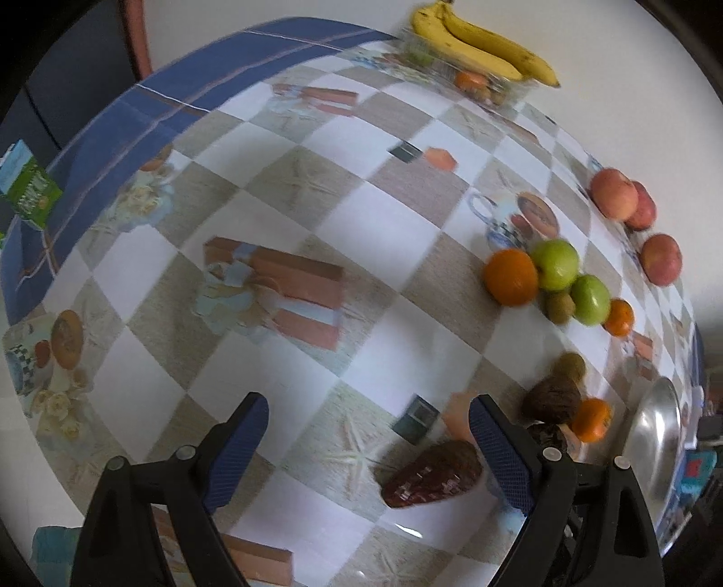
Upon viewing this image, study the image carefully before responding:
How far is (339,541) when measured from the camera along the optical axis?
123mm

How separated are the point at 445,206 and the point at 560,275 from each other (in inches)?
3.93

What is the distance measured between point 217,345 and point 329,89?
0.263m

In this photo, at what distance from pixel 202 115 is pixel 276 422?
0.285 meters

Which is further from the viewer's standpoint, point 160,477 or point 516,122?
point 516,122

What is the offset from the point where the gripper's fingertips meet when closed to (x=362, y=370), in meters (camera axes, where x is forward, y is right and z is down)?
(0.021, -0.002, -0.005)

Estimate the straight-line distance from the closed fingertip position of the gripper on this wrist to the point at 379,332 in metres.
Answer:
0.039

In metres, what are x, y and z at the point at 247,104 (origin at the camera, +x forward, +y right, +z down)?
(0.194, -0.117, -0.210)

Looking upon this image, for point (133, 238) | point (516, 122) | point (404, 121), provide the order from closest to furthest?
point (133, 238) < point (404, 121) < point (516, 122)

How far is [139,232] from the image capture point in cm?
14.7

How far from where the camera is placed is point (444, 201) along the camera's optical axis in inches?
7.61

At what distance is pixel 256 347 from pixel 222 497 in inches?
3.66

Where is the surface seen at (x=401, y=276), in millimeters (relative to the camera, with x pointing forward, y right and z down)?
(170, 22, -25)

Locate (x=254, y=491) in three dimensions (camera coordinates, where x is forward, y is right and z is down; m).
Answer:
(0.124, -0.063, 0.097)

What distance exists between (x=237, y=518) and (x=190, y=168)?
0.823 feet

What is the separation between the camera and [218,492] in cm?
6.0

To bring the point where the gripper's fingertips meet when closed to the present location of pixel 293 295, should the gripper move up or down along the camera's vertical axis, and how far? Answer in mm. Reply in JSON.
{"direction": "up", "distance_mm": 47}

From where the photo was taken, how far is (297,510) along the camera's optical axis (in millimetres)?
125

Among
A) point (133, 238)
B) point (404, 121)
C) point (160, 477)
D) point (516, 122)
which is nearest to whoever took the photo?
point (160, 477)

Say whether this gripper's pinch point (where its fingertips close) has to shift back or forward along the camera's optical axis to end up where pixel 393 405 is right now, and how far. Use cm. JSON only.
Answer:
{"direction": "forward", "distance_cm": 1.9}

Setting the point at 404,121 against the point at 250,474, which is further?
the point at 404,121

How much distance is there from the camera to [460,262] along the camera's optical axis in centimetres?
18.1

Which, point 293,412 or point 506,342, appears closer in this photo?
point 293,412

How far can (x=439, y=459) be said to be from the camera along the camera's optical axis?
4.90 inches

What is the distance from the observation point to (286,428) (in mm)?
137

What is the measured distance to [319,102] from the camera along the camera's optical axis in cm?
20.4

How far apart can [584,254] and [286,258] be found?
0.889 feet
